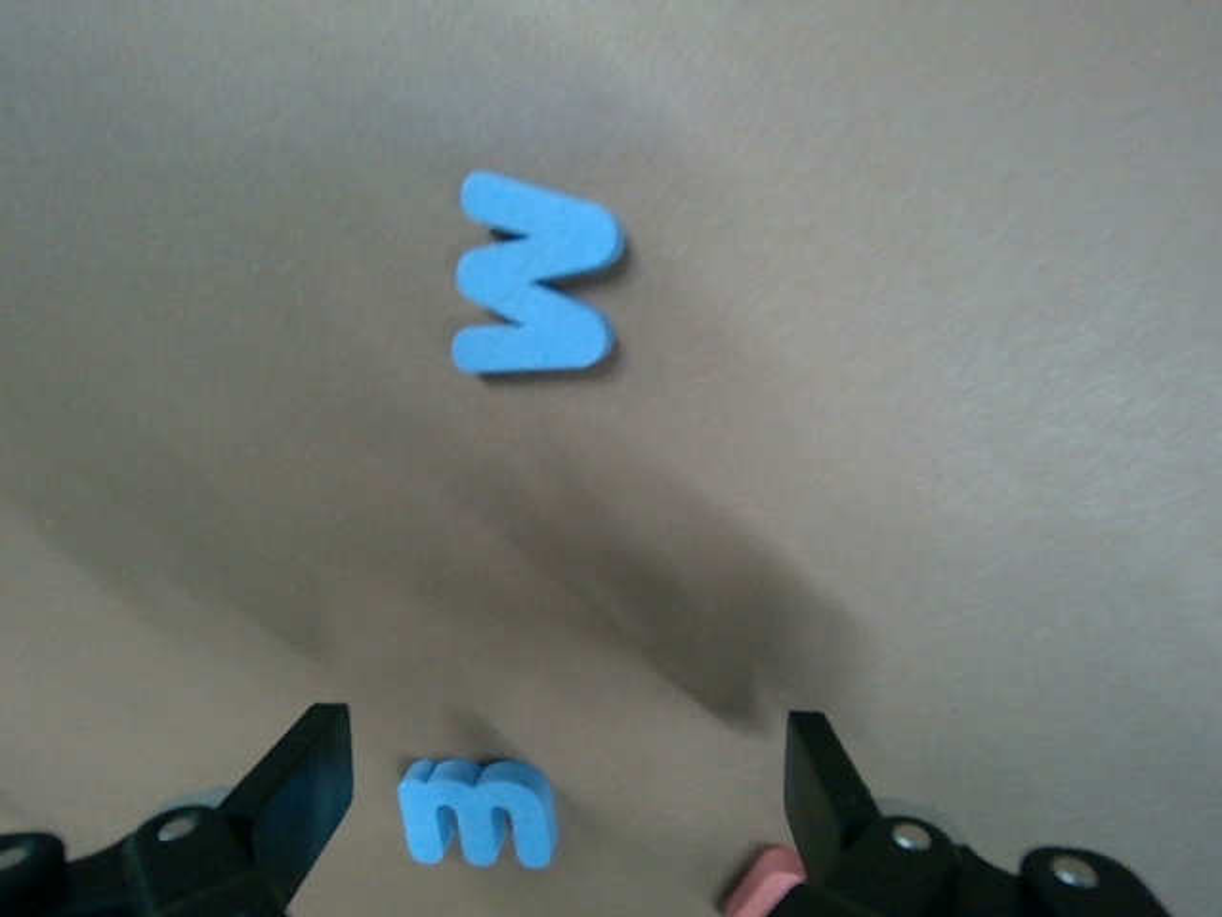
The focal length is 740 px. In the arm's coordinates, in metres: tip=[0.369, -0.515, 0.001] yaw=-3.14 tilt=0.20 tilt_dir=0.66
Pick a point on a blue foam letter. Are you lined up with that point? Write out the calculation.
Blue foam letter: at (569, 237)
Spot straight below the gripper: (579, 724)
Gap right in the picture ≈ 0.003 m
Gap up in the picture ≈ 0.108 m
Picture right, in the arm's axes = (cos(yaw), sin(yaw)) = (cos(-3.14), sin(-3.14)) = (-1.000, -0.002)
Picture up, in the arm's axes = (-sin(yaw), cos(yaw)) = (0.002, -1.000)
Move = gap right · picture right + gap up · picture up = 0.003 · (-1.000, -0.002) + 0.108 · (0.002, -1.000) = (-0.003, -0.108) m
Goal = tip + move = (0.369, -0.515) + (-0.003, -0.108) = (0.366, -0.623) m
Length of the move = √((-0.003)² + (-0.108)²) = 0.108 m
Lined up (within 0.02 m)? 0.108 ≥ 0.02, so no
